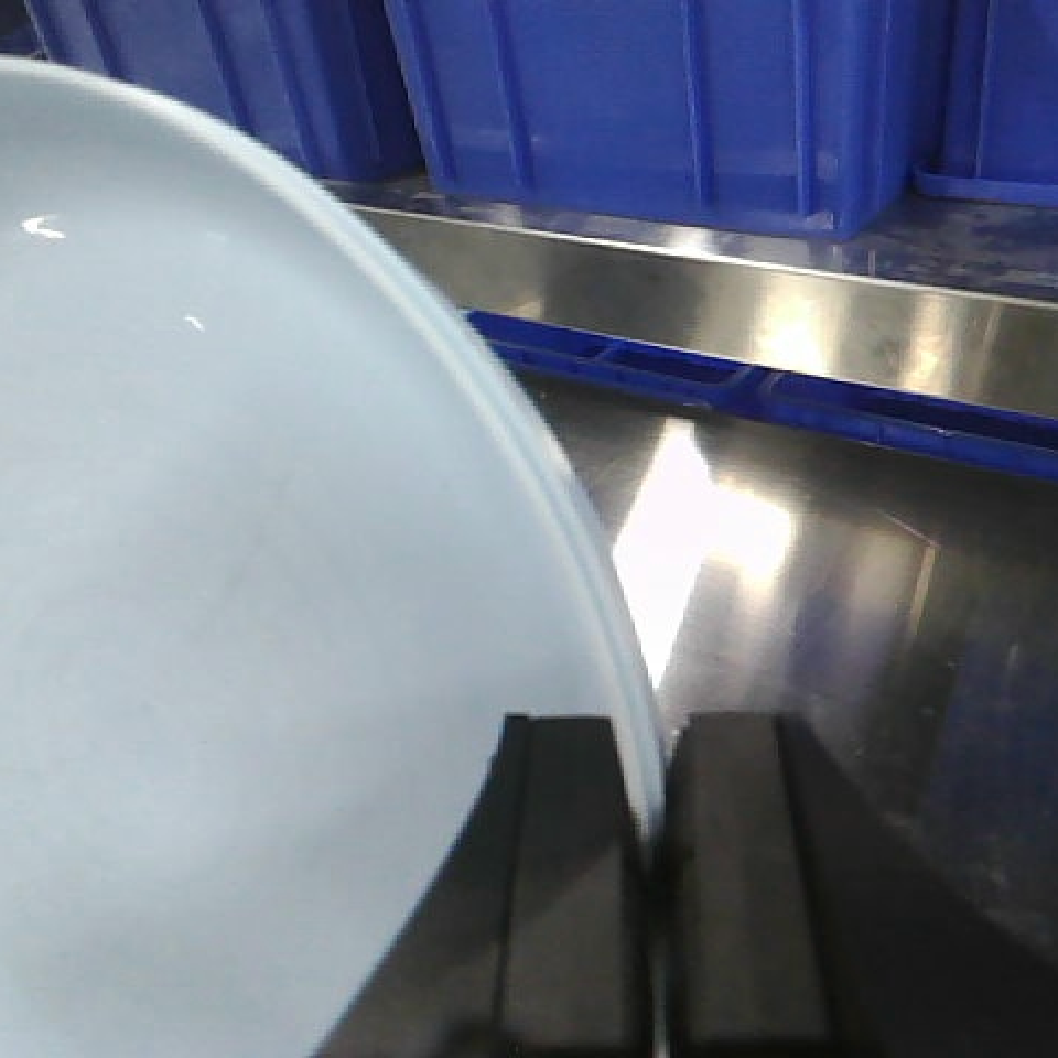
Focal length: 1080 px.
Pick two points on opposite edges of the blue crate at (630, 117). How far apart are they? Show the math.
Actual size ≈ 32.4 cm
Edge pixels: (417, 117), (940, 117)
Size in the image = 940 - 417 = 523 px
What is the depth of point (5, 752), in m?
0.16
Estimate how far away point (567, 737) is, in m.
0.11
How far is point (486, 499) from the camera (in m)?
0.13
